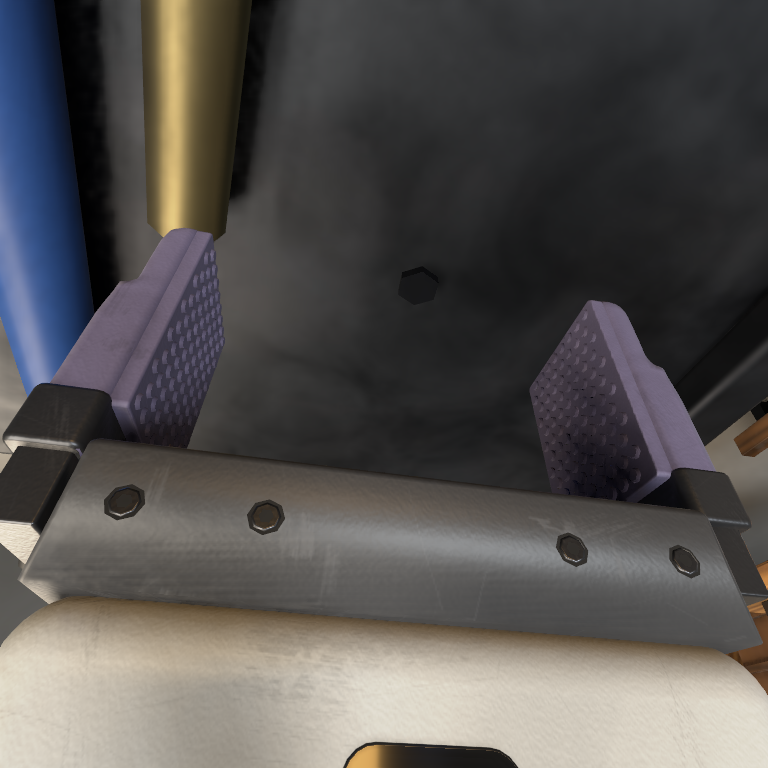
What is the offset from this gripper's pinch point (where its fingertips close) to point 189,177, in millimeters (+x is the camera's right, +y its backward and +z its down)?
(-56, 3, -39)

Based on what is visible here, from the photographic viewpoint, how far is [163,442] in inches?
3.78

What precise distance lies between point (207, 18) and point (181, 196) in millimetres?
44

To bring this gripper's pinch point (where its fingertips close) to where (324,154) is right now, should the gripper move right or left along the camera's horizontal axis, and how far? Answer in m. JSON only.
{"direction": "left", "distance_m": 0.021}

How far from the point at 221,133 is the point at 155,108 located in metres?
0.016

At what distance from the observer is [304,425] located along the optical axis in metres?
0.256

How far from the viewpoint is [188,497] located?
0.201ft

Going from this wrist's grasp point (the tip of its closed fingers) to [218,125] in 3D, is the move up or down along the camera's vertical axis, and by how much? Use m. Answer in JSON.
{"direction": "up", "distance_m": 0.049}

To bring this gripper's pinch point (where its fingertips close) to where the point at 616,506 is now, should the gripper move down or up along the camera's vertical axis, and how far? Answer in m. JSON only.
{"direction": "down", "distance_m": 0.036}

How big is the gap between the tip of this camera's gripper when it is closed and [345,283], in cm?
5.9

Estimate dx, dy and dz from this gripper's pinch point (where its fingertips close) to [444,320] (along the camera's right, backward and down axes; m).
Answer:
(0.022, -0.065, -0.009)

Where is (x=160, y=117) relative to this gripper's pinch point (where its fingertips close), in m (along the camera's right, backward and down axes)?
(-0.059, 0.014, -0.049)

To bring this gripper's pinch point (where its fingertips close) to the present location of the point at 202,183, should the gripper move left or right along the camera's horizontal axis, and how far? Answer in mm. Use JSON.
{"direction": "left", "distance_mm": 54}

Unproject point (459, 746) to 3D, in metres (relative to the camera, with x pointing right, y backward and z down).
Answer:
(0.008, -0.049, 0.038)

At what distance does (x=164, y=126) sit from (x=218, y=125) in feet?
0.043

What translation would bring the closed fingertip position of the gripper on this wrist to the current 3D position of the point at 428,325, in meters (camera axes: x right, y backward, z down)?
(0.016, -0.067, -0.007)

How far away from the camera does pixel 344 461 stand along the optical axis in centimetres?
28.4

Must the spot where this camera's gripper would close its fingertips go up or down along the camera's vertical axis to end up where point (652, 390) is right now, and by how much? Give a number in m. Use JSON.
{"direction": "down", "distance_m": 0.019}

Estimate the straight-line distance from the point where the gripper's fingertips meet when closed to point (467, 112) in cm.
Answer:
6.4

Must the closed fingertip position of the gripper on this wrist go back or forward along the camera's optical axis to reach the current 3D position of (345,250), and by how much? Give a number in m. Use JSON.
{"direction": "forward", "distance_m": 0.040}
